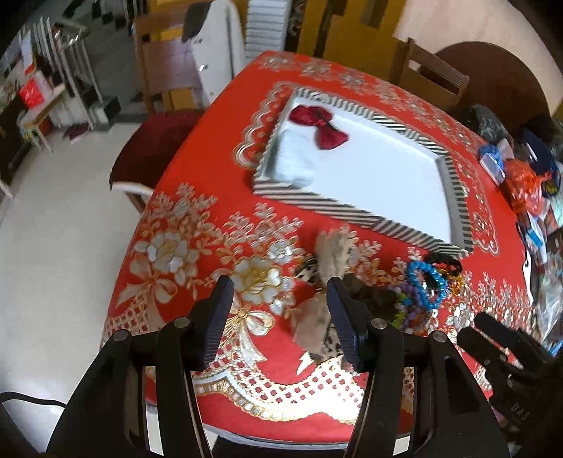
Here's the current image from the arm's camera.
Operator: I'm checking: the point at <219, 50> further than 400 mm from the camera? Yes or no?
Robot: Yes
Operator: With the point at <177, 294> as zero, what's the depth of the point at <160, 169>? No need to be exact.
Robot: Roughly 438 mm
Operator: What's the distance to the point at <407, 191> from the camera position? No need to be exact.
Robot: Roughly 294 mm
Operator: how far away is the point at <387, 176> from the camera in this shot
No need to be exact.
Robot: Roughly 300 mm
